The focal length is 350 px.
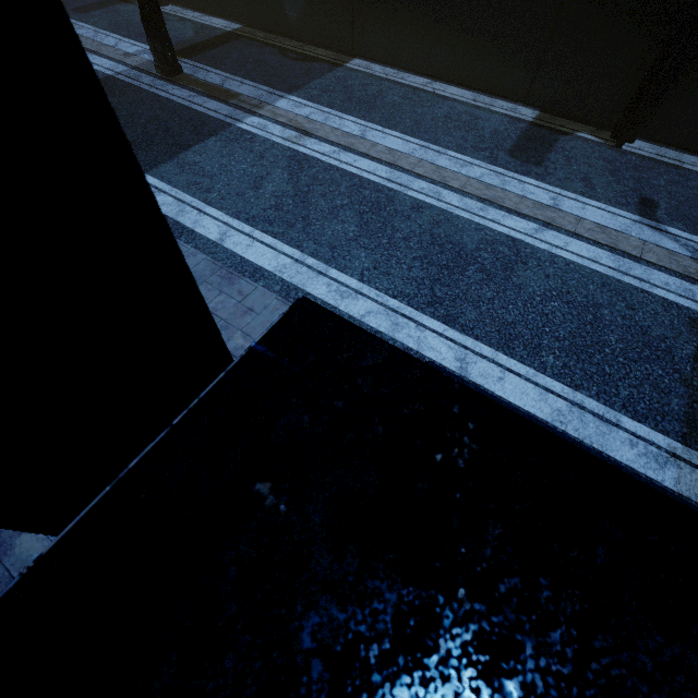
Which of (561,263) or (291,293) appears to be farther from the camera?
(561,263)

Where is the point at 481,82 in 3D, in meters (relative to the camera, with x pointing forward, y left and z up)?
(10.41, -3.95, 7.95)

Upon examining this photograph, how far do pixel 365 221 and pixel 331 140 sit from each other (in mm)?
3253

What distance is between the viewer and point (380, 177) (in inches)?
314

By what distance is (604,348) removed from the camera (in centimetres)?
553

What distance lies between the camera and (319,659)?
490mm

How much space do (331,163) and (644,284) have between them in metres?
6.87

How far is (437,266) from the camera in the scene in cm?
643

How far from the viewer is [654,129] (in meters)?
9.02

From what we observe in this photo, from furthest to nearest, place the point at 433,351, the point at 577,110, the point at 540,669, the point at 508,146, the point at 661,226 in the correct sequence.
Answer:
the point at 577,110 → the point at 508,146 → the point at 661,226 → the point at 433,351 → the point at 540,669

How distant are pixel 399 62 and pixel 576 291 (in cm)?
996

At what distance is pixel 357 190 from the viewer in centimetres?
767

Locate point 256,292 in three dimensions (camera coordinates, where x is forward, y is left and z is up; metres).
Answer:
(5.97, 1.58, 0.96)

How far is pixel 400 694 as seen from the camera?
47 cm

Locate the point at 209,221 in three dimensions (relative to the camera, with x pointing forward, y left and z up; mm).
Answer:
(6949, 2769, 2530)

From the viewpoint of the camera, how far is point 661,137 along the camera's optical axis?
9070mm

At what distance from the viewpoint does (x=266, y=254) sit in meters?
6.48

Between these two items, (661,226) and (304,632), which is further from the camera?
(661,226)

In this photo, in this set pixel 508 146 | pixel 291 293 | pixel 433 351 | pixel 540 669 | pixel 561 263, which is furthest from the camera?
pixel 508 146

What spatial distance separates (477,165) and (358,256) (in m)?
4.35

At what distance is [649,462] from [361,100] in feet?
35.6

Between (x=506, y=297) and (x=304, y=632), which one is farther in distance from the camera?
(x=506, y=297)

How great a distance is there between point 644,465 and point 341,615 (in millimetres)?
5672
